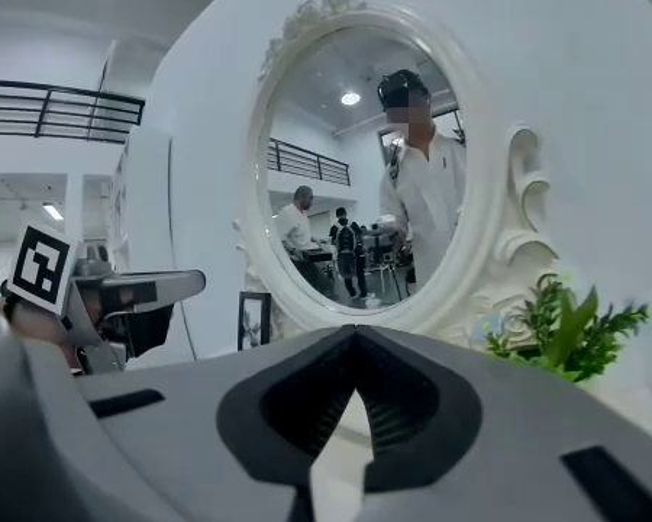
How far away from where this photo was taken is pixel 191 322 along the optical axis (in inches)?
44.81

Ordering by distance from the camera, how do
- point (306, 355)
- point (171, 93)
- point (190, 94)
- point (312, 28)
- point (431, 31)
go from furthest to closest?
point (171, 93)
point (190, 94)
point (312, 28)
point (431, 31)
point (306, 355)

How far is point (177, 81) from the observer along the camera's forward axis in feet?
3.51

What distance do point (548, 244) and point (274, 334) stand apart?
511 mm

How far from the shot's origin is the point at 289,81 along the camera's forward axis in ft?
1.36

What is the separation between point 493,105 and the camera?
175mm

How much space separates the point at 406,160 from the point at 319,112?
226mm

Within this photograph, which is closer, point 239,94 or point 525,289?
point 525,289

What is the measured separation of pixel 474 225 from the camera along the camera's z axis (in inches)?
8.93

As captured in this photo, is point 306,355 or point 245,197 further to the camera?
point 245,197

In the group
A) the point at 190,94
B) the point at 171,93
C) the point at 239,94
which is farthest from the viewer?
the point at 171,93

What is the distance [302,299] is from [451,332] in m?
0.28

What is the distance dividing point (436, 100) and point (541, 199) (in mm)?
202

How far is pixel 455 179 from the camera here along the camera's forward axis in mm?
252

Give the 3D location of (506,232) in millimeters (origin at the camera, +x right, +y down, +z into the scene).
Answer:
(210, -26, 204)

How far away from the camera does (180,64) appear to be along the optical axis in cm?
107.2

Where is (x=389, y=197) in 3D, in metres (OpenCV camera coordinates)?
(0.102, -0.102, 0.335)

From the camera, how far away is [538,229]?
18.2 cm

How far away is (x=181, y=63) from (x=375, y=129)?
1.76 meters

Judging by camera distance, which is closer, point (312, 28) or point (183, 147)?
point (312, 28)

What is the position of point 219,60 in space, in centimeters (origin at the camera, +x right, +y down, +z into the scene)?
(-48.5, -80.3, 65.0)

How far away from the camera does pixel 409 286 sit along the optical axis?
0.34 m

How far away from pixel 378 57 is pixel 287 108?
0.24 meters
